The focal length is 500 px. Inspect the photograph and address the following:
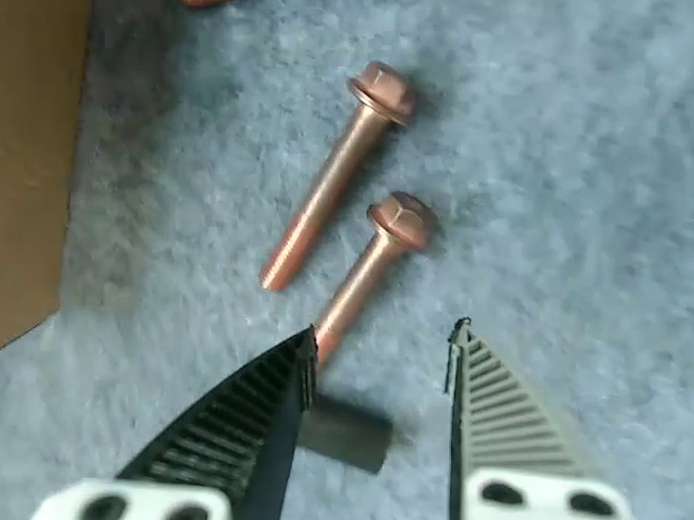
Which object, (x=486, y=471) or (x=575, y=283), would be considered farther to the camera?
(x=575, y=283)

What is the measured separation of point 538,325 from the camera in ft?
0.507

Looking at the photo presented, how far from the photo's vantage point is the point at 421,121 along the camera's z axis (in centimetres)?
14.4

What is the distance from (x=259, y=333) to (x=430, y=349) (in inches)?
2.27

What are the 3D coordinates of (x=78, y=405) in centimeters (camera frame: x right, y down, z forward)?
(-10.3, 5.6, 19.5)

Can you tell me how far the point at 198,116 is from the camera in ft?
0.507

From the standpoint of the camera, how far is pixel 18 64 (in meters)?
0.128

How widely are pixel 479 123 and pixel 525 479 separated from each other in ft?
0.312

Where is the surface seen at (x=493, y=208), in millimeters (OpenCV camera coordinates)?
(42, -15, 147)

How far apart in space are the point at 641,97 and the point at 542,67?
0.027 m

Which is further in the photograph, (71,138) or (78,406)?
(78,406)

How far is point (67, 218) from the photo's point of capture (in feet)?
0.564

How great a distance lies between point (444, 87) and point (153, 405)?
0.150m

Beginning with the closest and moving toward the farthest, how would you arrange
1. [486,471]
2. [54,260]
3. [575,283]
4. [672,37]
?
[486,471] < [672,37] < [575,283] < [54,260]

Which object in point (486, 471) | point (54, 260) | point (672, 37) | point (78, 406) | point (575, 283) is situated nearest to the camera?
point (486, 471)

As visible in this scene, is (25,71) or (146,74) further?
(146,74)

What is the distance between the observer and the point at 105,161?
0.538ft

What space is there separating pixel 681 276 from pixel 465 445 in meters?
0.096

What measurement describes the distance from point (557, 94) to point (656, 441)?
0.365 feet

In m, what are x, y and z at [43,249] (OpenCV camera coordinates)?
(-0.098, -0.003, 0.164)

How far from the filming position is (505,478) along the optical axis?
0.265 feet

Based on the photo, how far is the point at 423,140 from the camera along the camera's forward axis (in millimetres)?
145

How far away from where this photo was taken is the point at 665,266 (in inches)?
5.64
